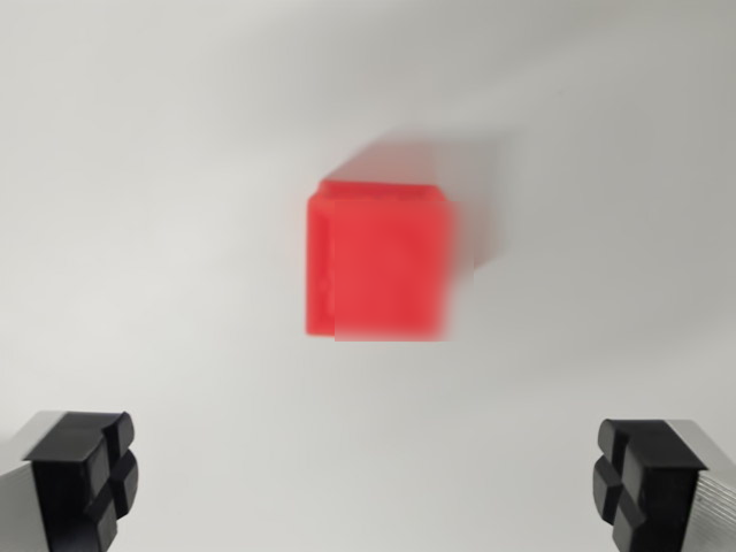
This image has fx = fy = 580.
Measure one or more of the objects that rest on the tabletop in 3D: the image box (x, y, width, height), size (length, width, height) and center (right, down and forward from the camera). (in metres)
1. red box: [307, 181, 146, 159], [0.058, 0.055, 0.052], [0.007, -0.009, 0.246] m

